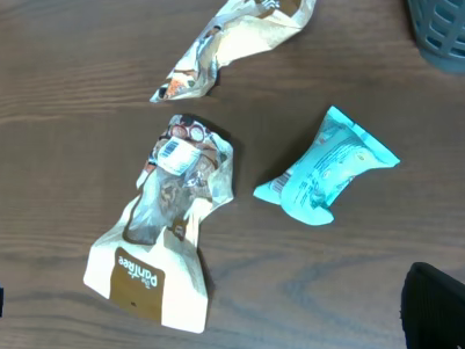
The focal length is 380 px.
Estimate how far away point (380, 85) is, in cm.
40.9
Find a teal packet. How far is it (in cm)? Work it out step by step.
Location: (346, 151)
Opposite edges: (291, 215), (366, 133)
Size in the image = √((366 − 291)² + (215 − 133)²) = 111 px
Physical size ≈ 11.4 cm
Depth = focal length × physical size / size in the image = 380 × 11.4 / 111 = 39.0 cm
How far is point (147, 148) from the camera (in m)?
0.470
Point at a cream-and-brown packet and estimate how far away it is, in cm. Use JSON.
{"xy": [263, 15], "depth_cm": 41.8}
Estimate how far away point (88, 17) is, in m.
0.576
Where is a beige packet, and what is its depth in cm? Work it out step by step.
Location: (143, 271)
Opposite edges: (141, 316), (185, 115)
Size in the image = √((185 − 141)² + (316 − 115)²) = 206 px
Physical size ≈ 22.1 cm
Depth = focal length × physical size / size in the image = 380 × 22.1 / 206 = 40.8 cm
